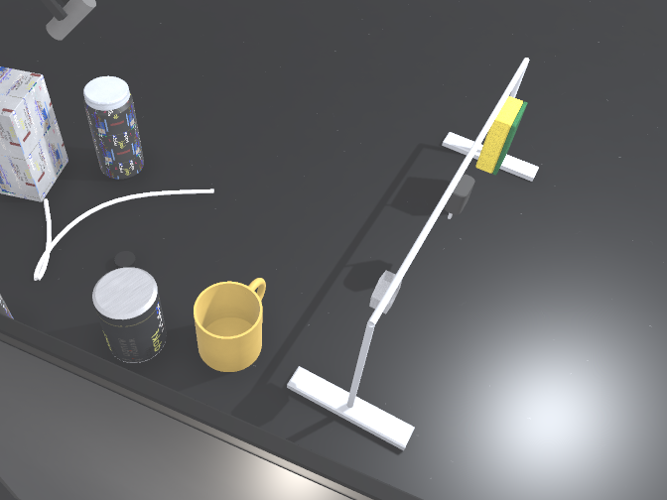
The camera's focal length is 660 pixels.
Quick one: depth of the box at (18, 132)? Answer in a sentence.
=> Looking through the camera, the box at (18, 132) is about 865 millimetres away.
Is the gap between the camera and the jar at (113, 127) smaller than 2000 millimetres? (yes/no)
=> yes
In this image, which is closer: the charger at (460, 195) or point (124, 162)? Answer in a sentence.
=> Between the charger at (460, 195) and point (124, 162), the one more in the foreground is the charger at (460, 195).
